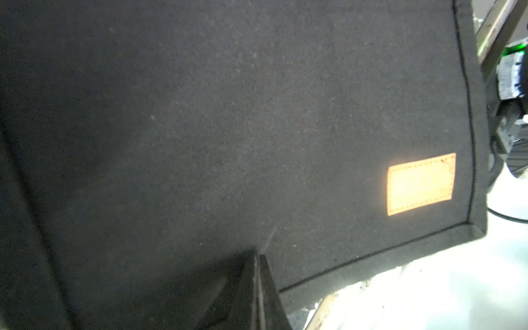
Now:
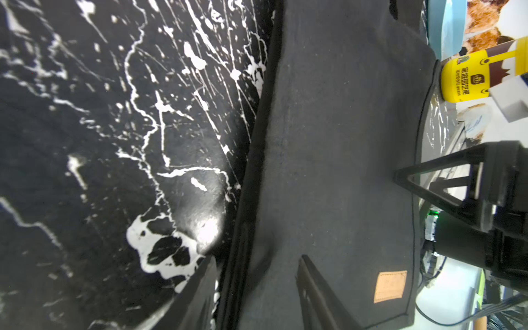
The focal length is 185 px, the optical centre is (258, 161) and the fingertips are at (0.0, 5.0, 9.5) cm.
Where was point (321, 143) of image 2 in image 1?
out of view
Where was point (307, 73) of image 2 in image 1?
out of view
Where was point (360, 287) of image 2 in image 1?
[350, 196]
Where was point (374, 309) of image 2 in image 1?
[393, 225]
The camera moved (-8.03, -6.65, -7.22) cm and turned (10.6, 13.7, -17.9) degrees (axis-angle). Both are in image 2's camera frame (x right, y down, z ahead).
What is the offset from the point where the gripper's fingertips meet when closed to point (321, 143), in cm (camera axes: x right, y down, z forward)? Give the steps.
Match in image 1: out of view, so can't triangulate
Depth by eye: about 13.1 cm
Right of the camera = (x - centre x) * depth / focal length = (321 - 258) * 13.1 / 185 = 4.5 cm
Down from the camera = (y - centre y) * depth / focal length = (143 - 161) * 13.1 / 185 = -1.3 cm
From the fingertips = (right, down, depth) - fingertips = (4.5, -1.3, 13.1) - (0.0, 5.0, 9.5) = (4.5, -6.3, 3.6) cm
Is that point where the fingertips would close? no
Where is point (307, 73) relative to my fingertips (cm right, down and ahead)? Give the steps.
Match in image 1: out of view, so can't triangulate
Depth by eye: about 12.8 cm
Right of the camera: about 3.4 cm
Down from the camera: about -5.7 cm
From the fingertips = (right, down, depth) - fingertips = (3.4, -5.7, 12.8) - (0.0, 5.0, 9.5) = (3.4, -10.7, 3.3) cm
Is that point where the fingertips would close? no
